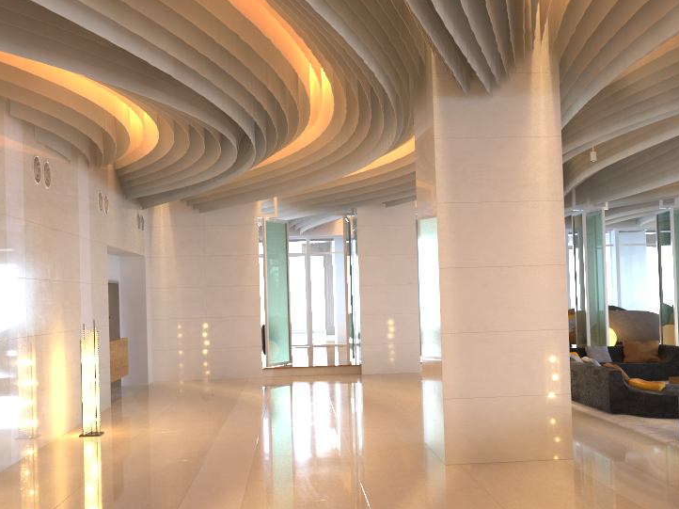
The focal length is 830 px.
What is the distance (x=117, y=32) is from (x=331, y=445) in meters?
5.02

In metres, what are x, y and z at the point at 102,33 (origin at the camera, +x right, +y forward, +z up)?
(-1.66, 5.93, 1.55)

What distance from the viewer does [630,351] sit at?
14.8 meters

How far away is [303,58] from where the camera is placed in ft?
29.6

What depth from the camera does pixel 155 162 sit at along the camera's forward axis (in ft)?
44.3

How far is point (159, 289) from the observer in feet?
57.6

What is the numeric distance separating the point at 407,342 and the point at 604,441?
8829 mm

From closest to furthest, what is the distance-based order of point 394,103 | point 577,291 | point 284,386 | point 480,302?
point 480,302 < point 394,103 < point 284,386 < point 577,291

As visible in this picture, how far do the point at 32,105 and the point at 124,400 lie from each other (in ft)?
21.7

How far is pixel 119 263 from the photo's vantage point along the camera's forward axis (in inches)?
668

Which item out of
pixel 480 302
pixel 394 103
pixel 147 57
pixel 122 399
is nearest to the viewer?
pixel 147 57

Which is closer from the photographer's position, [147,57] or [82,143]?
[147,57]

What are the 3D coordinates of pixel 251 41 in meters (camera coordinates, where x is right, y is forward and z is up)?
(-0.77, 7.35, 1.85)

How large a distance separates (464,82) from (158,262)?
1116 centimetres

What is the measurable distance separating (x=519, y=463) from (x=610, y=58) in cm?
377

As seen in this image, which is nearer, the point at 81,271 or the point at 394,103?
the point at 394,103

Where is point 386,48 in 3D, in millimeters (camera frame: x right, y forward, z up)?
(402, 7091, 1737)

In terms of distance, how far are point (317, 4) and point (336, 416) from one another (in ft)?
23.1

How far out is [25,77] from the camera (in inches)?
336

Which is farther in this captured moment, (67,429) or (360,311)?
(360,311)

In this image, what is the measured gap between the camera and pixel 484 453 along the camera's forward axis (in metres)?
7.90

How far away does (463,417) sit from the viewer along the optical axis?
790 cm

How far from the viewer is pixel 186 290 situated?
17.6 m
